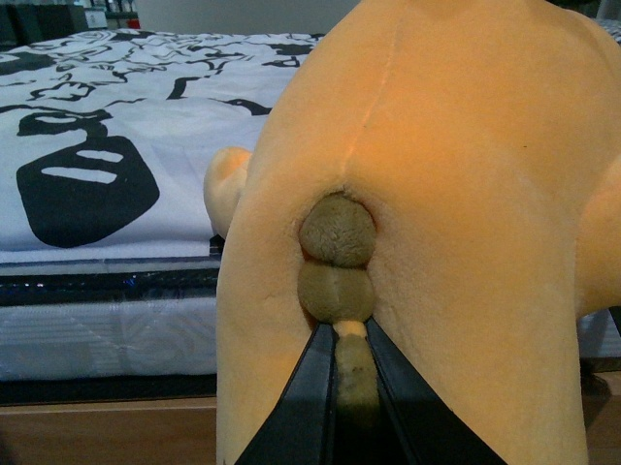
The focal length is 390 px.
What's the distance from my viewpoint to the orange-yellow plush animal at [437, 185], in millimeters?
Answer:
Approx. 92 mm
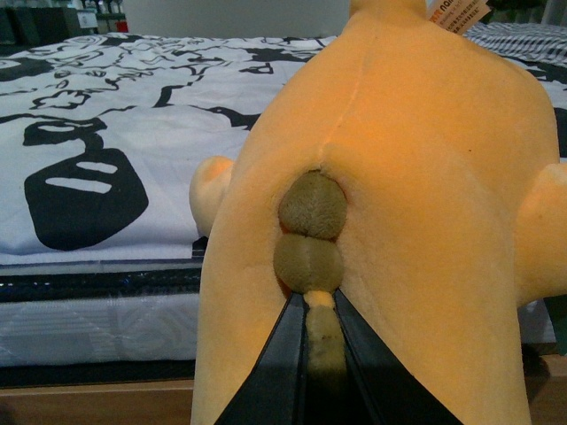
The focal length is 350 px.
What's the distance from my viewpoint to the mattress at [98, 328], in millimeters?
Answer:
Approx. 209 mm
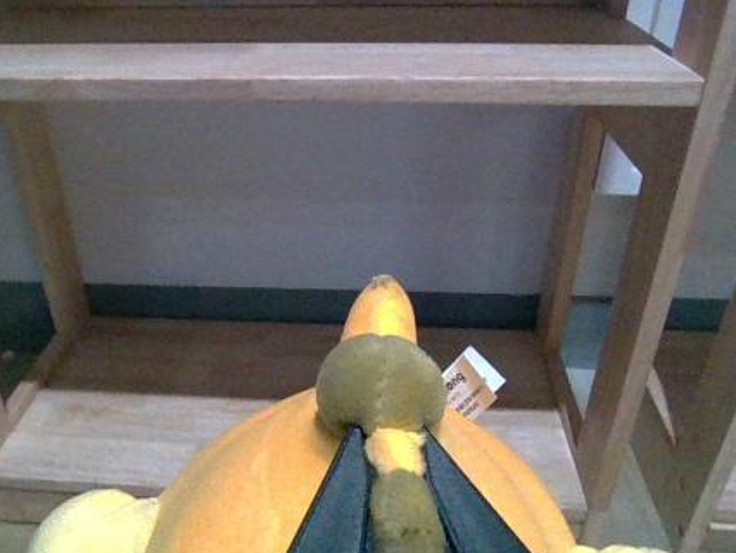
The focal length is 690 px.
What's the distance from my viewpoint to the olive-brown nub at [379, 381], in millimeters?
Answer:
Approx. 99 mm
